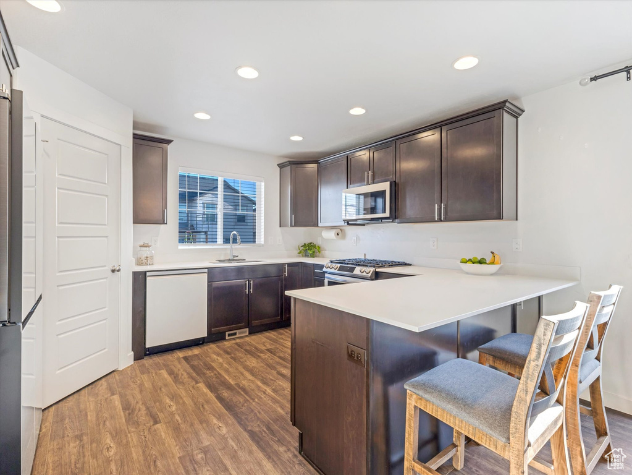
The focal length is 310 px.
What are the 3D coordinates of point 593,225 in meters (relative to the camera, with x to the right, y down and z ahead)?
(2.08, -0.09, 2.34)

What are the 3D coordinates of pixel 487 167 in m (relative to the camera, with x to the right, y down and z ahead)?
(1.45, -0.59, 2.63)

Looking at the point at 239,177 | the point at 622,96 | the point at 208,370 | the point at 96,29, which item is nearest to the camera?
the point at 96,29

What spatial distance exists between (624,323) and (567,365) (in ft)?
4.96

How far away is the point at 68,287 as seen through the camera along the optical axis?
2.45 m

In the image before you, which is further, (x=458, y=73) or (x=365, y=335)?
(x=458, y=73)

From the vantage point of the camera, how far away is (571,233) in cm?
245

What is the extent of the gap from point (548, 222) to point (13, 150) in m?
3.45

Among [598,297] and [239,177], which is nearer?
[598,297]

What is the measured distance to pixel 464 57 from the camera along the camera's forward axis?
2.09 m

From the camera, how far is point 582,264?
7.84 ft

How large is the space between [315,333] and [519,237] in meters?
2.17

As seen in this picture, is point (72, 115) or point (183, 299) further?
point (183, 299)

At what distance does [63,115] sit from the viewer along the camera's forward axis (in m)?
2.37

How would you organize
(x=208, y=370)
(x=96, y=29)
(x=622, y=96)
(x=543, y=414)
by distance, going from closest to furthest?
(x=543, y=414)
(x=96, y=29)
(x=622, y=96)
(x=208, y=370)

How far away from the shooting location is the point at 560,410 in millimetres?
1254

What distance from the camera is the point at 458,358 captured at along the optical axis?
1676 millimetres

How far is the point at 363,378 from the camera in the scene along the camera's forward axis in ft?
4.47

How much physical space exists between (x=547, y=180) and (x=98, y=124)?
3812mm

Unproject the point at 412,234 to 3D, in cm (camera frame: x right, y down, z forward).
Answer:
(114, -4, 369)

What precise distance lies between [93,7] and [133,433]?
248 cm

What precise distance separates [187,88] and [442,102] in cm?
223

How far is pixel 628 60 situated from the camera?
7.11 ft
